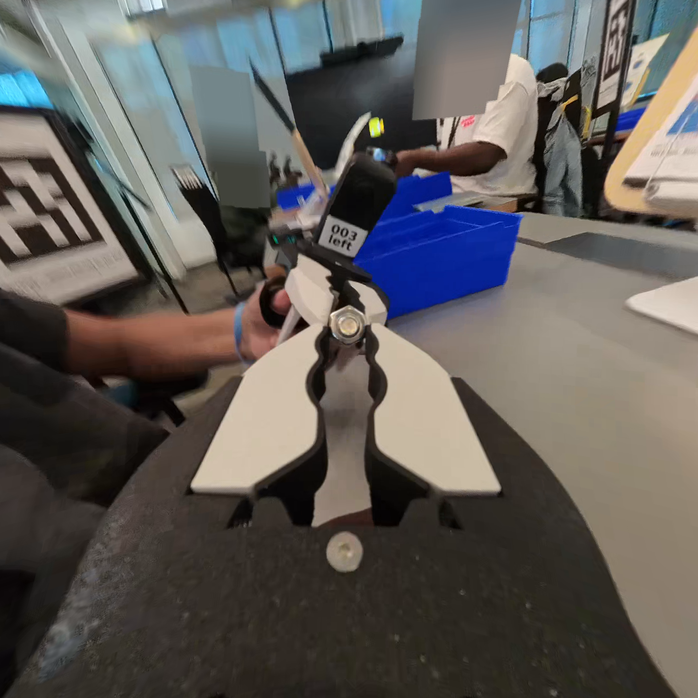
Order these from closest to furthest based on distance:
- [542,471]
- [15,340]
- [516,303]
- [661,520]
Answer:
[542,471]
[661,520]
[15,340]
[516,303]

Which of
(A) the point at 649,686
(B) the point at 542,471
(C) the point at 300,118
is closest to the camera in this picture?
(A) the point at 649,686

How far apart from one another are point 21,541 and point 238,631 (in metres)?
0.247

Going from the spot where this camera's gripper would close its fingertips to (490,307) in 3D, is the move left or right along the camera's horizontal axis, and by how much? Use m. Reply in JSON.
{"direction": "right", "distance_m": 0.205}

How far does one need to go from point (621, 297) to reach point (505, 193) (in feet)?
3.469

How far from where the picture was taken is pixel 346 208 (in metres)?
0.251

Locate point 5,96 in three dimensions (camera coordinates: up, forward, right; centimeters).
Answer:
(268.7, 312.1, -366.0)

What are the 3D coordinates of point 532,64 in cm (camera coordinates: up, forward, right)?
(422.9, 434.7, 272.3)

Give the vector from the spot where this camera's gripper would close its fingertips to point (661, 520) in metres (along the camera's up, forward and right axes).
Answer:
(-0.113, 0.032, 0.188)

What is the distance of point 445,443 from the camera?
7.3 centimetres

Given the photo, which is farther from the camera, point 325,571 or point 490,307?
point 490,307

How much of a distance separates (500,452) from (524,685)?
4.0cm

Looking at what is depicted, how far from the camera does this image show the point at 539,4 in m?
4.047

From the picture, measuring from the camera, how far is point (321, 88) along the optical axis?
3177mm

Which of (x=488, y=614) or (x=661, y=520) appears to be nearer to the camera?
(x=488, y=614)

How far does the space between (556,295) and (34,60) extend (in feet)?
17.212

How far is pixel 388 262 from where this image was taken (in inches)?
15.63

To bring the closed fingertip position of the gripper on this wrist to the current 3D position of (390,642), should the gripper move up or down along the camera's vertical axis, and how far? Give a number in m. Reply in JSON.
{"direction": "down", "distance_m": 0.050}

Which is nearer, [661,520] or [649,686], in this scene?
[649,686]

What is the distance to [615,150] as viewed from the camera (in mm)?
2057

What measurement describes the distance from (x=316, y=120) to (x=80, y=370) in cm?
391.7

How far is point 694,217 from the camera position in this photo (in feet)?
0.868

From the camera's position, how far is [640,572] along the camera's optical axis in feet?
0.522

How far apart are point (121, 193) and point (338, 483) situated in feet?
7.098

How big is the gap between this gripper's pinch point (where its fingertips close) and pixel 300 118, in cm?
406.6

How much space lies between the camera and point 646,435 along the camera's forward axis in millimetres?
221

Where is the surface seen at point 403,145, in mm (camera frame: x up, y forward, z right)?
(2473, 3561, 665)
